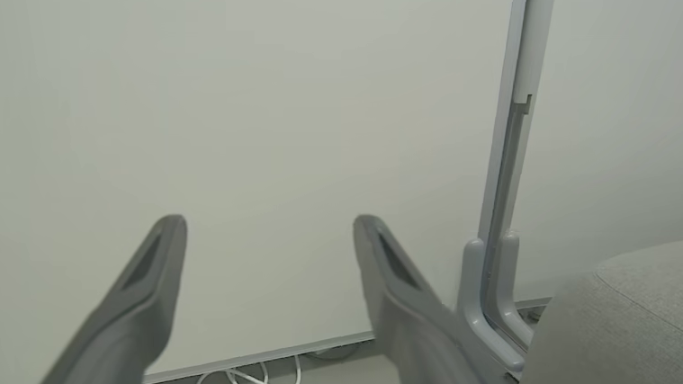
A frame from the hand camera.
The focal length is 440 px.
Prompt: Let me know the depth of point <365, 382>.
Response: 82.0 centimetres.

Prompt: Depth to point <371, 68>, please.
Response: 66.8 centimetres.

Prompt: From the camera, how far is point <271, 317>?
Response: 74.7 centimetres.

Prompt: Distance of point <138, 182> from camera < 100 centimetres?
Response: Yes.

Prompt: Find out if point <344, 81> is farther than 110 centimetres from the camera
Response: No.

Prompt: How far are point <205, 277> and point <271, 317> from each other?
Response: 14.2 centimetres.

